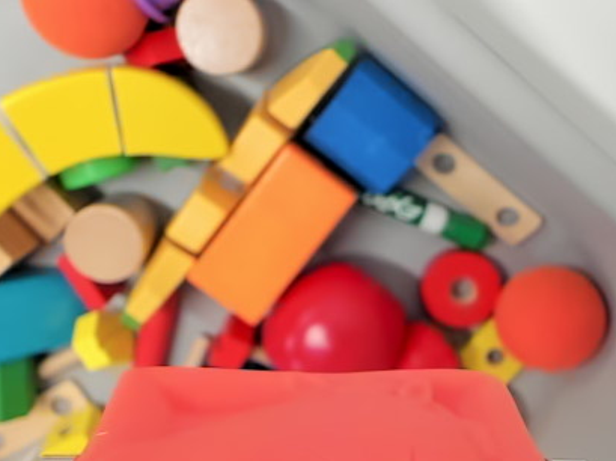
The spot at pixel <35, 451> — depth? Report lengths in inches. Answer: It's roughly 19.3in from the lens.
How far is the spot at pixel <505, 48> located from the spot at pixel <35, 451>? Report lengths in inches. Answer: Roughly 14.9in.
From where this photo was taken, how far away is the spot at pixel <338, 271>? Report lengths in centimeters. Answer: 41.7cm or so.
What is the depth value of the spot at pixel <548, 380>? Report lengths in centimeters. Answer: That's 46.3cm.
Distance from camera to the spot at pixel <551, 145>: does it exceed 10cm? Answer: yes
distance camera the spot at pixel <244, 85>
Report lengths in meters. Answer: About 0.440m from the camera.
